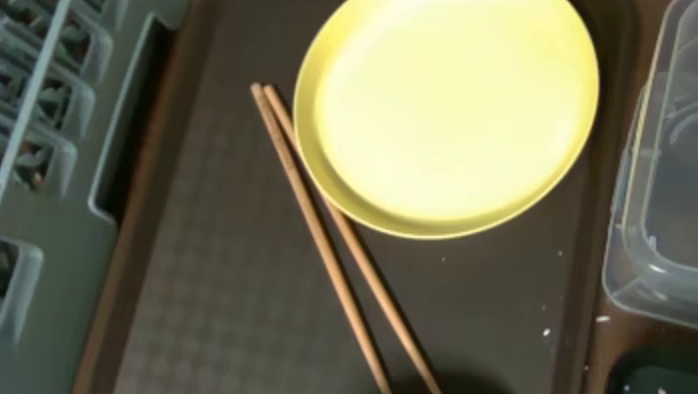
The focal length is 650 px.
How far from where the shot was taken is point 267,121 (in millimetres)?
445

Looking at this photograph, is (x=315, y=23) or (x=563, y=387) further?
(x=315, y=23)

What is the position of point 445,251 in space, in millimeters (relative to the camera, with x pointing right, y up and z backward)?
(57, -32, -385)

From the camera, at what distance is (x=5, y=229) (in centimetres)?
38.1

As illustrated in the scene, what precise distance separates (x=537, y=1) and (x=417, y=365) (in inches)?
9.13

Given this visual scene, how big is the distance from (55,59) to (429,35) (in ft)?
0.77

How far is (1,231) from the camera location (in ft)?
1.25

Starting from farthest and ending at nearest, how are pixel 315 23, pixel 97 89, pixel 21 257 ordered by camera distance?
pixel 315 23 > pixel 97 89 > pixel 21 257

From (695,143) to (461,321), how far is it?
0.16 meters

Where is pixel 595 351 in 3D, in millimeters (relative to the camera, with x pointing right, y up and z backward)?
(132, -82, -343)

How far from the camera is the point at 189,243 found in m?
0.44

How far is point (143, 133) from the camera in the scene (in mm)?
478

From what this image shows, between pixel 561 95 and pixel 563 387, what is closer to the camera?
pixel 563 387

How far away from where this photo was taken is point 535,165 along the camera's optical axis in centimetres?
38.2

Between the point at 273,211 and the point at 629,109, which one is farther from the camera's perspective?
the point at 273,211

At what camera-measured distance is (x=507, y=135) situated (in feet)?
1.29

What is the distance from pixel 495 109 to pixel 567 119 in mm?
43

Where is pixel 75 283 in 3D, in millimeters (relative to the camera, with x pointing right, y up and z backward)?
(-184, -58, -433)

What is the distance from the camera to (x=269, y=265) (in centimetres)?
41.8

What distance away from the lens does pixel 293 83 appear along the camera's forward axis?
1.483ft

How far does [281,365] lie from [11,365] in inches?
6.56

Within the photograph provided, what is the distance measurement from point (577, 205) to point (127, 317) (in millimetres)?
300

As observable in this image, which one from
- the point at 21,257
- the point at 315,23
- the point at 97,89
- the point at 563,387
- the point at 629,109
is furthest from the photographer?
the point at 315,23
